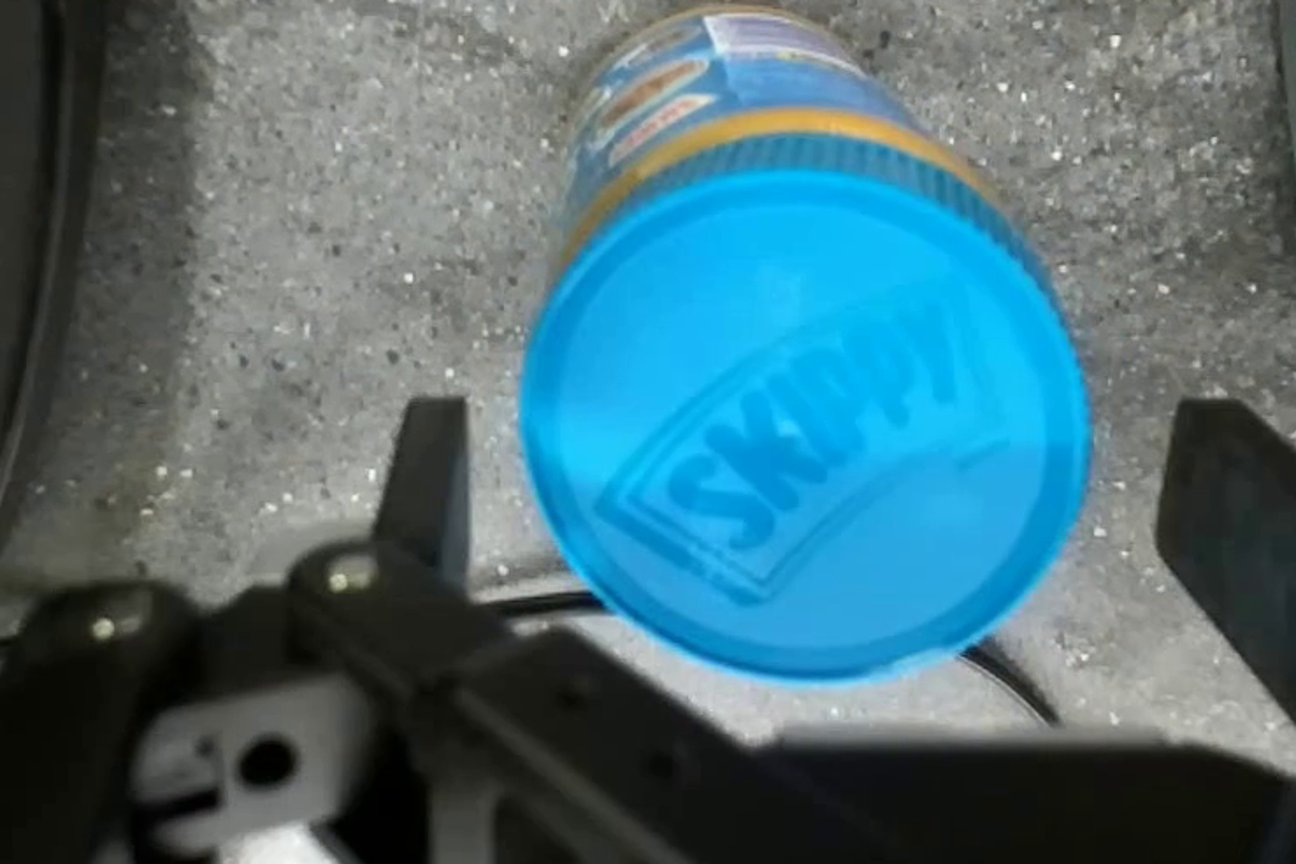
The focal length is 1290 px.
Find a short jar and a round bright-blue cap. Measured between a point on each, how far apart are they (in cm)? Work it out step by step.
Short jar: at (692, 79), depth ~ 20.7 cm
Round bright-blue cap: at (806, 424), depth ~ 16.1 cm
Gap across the image ~ 5.2 cm
Depth gap = 20.7 - 16.1 = 4.6 cm
Distance = sqrt(gap across the image**2 + depth gap**2) = sqrt(5.2**2 + 4.6**2) = 6.9 cm
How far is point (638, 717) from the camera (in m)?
0.089
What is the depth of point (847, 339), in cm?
15.7
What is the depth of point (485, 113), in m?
0.281
